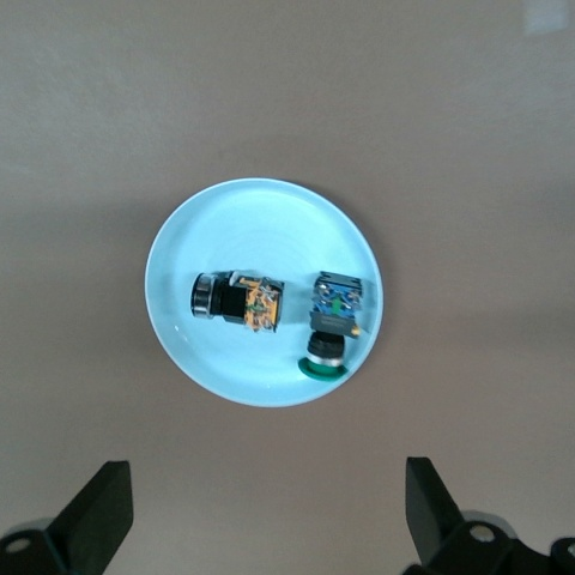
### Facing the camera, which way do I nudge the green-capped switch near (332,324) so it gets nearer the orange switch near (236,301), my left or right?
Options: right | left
right

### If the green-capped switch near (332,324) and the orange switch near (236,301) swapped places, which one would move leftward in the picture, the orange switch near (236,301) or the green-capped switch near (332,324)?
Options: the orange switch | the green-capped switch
the green-capped switch

